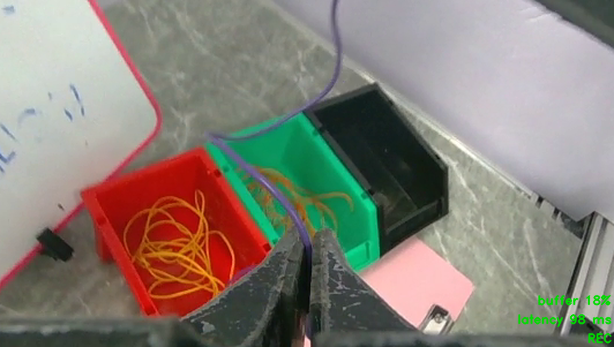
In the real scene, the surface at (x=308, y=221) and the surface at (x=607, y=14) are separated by 438 mm, point to point.
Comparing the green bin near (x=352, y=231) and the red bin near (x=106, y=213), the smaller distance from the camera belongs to the red bin.
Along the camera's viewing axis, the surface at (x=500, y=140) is 741 mm out.
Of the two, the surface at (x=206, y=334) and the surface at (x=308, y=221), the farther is the surface at (x=308, y=221).
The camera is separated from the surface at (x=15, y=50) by 414 mm.
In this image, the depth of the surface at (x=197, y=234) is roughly 503 mm.
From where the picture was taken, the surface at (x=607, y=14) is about 149 mm away.
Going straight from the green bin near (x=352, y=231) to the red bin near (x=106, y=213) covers 248 mm.
